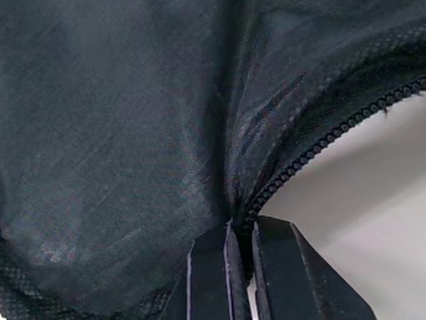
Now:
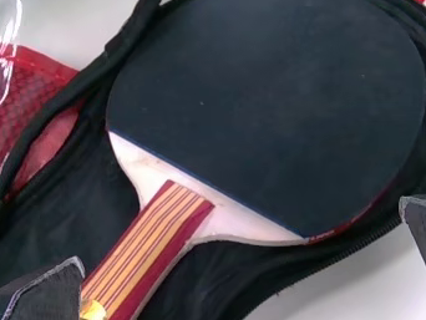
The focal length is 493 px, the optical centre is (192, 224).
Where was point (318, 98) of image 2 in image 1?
out of view
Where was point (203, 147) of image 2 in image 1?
out of view
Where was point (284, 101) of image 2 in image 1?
out of view
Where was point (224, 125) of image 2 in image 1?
out of view
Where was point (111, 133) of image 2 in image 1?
out of view
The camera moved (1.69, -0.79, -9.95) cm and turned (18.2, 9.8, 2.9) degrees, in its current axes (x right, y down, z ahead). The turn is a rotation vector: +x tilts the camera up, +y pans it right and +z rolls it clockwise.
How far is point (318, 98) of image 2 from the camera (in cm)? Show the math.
Match in image 1: out of view, so can't triangulate
Estimated depth ~ 23.9 cm
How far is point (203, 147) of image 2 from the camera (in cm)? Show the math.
Match in image 1: out of view, so can't triangulate
Estimated depth ~ 23.0 cm
